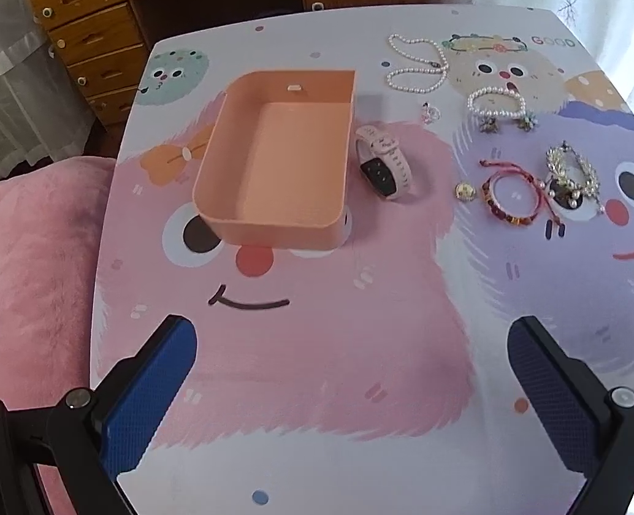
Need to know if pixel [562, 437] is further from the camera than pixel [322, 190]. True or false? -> false
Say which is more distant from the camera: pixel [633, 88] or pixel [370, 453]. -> pixel [633, 88]
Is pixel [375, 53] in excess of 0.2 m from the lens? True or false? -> true
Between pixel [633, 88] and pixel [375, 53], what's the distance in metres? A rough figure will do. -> 0.37 m
